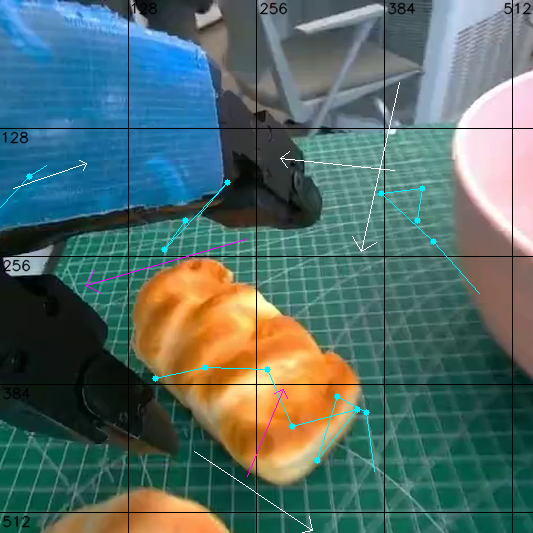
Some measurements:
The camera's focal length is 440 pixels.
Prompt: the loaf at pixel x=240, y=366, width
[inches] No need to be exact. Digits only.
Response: 2

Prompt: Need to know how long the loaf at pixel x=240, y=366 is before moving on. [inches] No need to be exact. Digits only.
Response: 4

